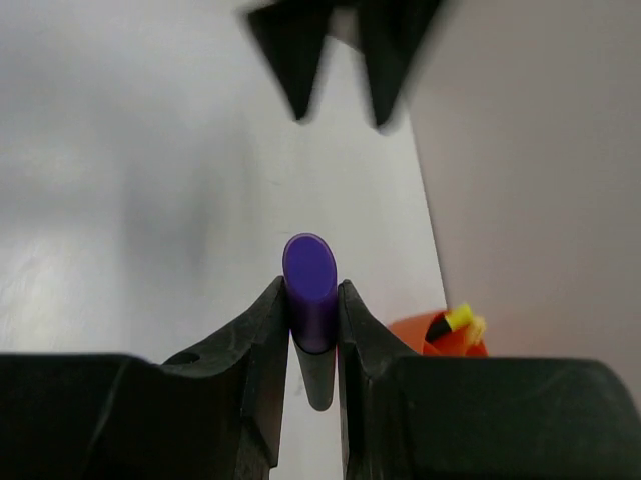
Depth to the surface at <548, 88>, please. Give it in cm.
The camera is 55.5 centimeters from the surface at <548, 88>.
Identify whichever of the surface at <545, 32> and the organiser lies farther from the camera.
Probably the surface at <545, 32>.
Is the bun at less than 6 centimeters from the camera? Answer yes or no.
No bun in view, so I can't say.
